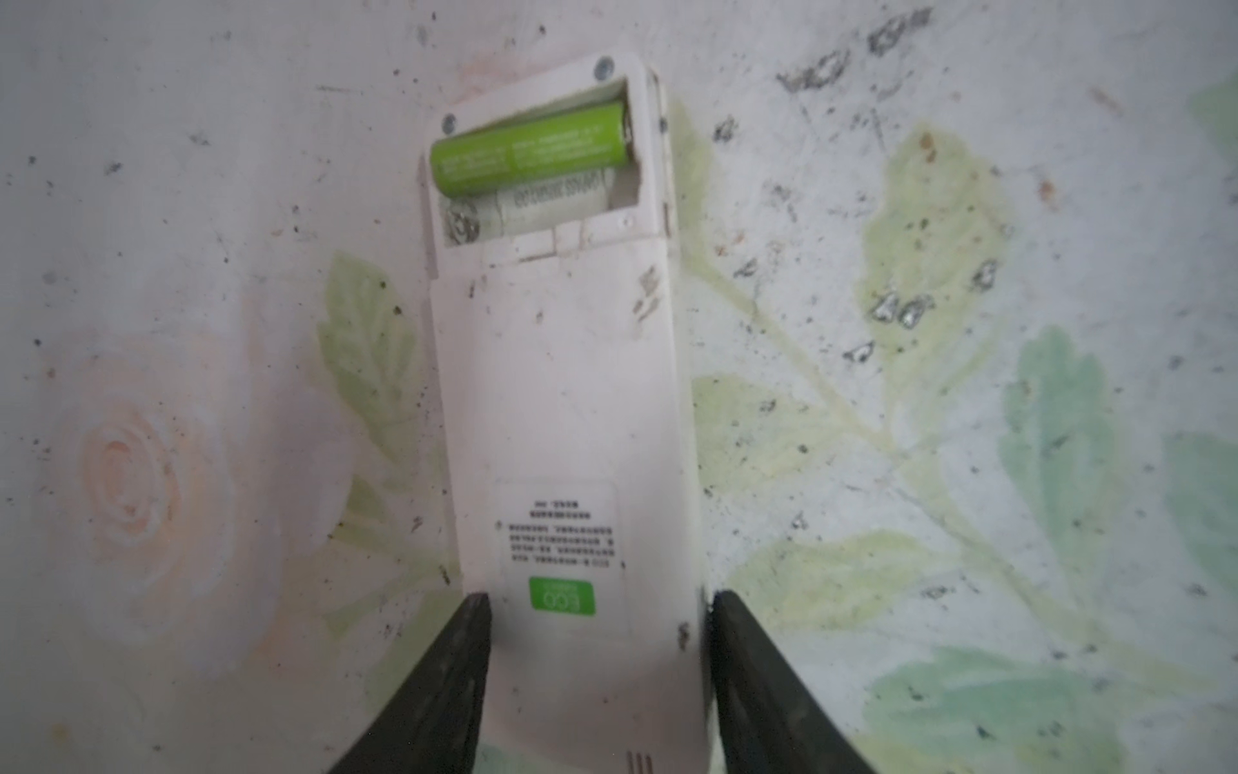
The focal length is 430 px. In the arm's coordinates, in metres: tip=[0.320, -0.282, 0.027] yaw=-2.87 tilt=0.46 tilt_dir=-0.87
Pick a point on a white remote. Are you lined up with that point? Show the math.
White remote: at (562, 375)
Going straight down, the gripper lands at: (600, 623)
Offset right in the image ≈ -0.006 m
Offset up in the image ≈ 0.050 m
Image right, in the arm's axes = (cos(yaw), sin(yaw)) = (cos(-2.87), sin(-2.87)) = (-0.963, -0.268)
Image up, in the arm's axes = (-sin(yaw), cos(yaw)) = (0.268, -0.963)
Move = offset right * image right + offset up * image up = -0.006 * (-0.963, -0.268) + 0.050 * (0.268, -0.963) = (0.019, -0.047) m
Goal = tip + move = (0.320, -0.282) + (0.019, -0.047) = (0.339, -0.329) m
Distance to move = sqrt(0.019^2 + (-0.047)^2) = 0.051 m
Lined up (within 0.02 m)? 0.051 >= 0.02, so no
